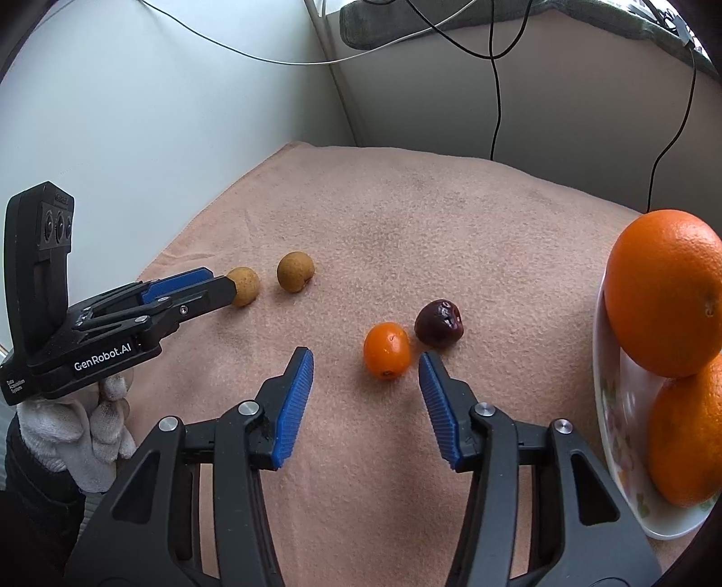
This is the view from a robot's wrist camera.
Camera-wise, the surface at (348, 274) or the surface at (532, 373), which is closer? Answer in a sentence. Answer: Checking the surface at (348, 274) against the surface at (532, 373), the one with less depth is the surface at (532, 373).
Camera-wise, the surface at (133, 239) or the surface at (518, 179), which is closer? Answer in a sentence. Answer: Checking the surface at (133, 239) against the surface at (518, 179), the one with less depth is the surface at (518, 179).
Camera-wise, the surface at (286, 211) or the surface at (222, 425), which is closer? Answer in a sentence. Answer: Checking the surface at (286, 211) against the surface at (222, 425), the one with less depth is the surface at (222, 425).
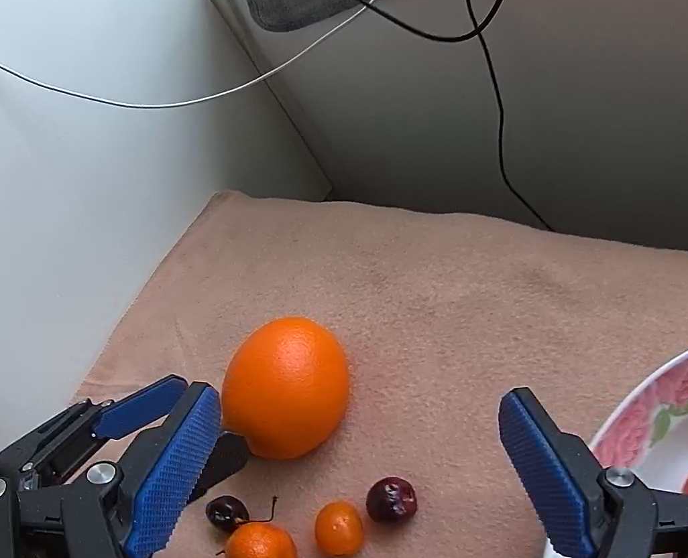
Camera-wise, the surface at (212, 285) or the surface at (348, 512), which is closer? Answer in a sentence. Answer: Checking the surface at (212, 285) against the surface at (348, 512), the one with less depth is the surface at (348, 512).
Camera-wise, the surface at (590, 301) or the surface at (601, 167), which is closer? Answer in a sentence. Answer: Checking the surface at (590, 301) against the surface at (601, 167), the one with less depth is the surface at (590, 301).
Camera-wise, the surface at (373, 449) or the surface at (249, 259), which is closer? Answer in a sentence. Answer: Checking the surface at (373, 449) against the surface at (249, 259), the one with less depth is the surface at (373, 449).
